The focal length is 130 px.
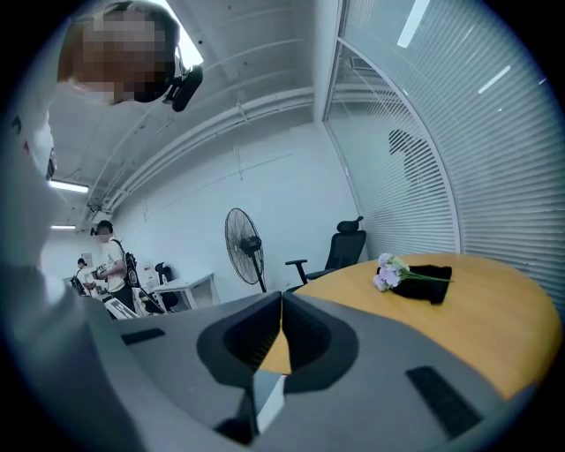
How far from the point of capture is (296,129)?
1.840 m

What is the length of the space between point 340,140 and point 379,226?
1.116 metres

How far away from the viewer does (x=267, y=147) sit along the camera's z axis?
1881 mm

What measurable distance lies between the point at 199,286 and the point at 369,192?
2733 millimetres

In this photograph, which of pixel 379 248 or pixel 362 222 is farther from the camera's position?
pixel 362 222

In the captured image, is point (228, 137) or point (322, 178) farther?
point (228, 137)

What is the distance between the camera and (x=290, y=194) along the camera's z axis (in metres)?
1.800

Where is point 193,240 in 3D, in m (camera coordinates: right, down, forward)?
(-1.508, 0.249, 1.957)

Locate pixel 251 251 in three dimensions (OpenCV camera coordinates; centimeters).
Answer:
(-33.6, 26.2, 132.1)

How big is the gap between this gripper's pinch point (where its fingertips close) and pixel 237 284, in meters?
2.082

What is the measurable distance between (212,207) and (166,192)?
123.0 cm

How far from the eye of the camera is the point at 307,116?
6.021 feet

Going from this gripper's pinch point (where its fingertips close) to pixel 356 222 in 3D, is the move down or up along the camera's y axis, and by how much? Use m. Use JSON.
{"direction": "up", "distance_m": 0.089}

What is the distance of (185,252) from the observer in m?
1.969

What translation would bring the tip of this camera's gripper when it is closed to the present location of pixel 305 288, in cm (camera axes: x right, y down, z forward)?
(12.7, 28.7, 56.7)

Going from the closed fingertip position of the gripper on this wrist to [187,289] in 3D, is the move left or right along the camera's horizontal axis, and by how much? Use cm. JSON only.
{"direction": "left", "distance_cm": 123.3}

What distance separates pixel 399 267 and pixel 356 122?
1270 millimetres

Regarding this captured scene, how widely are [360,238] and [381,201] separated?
38.6cm

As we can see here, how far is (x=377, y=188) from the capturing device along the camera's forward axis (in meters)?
1.020

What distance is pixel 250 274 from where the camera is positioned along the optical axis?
1379mm

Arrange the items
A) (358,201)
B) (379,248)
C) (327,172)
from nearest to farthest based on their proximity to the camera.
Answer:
1. (379,248)
2. (358,201)
3. (327,172)

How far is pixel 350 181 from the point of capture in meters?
1.468

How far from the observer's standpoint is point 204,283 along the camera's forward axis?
1.891m

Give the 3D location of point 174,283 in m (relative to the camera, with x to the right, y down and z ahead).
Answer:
(-1.671, 0.889, 1.579)

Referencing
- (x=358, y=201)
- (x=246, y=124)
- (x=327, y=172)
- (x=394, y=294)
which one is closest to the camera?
(x=394, y=294)

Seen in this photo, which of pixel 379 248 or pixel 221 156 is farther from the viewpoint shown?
pixel 221 156

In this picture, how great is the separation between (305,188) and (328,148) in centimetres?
69.3
